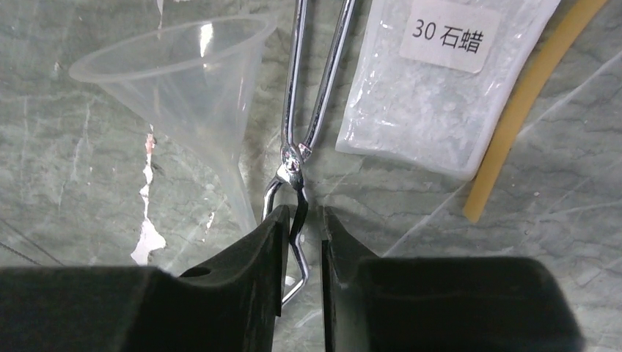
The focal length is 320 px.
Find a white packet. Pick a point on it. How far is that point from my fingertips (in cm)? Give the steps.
Where the fingertips would meet: pixel (304, 214), depth ≈ 14.9 cm
White packet: pixel (424, 108), depth ≈ 11.9 cm
Ahead = object depth - fingertip depth = 11.9 - 14.9 = -3.0 cm
Right of the fingertips ≈ 4.6 cm
Down from the fingertips ≈ -4.4 cm
Distance = √(ahead² + right² + down²) = √((-3.0)² + 4.6² + (-4.4)²) = 7.0 cm
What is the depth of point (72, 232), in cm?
18.3
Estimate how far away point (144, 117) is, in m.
0.148
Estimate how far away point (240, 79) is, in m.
0.133
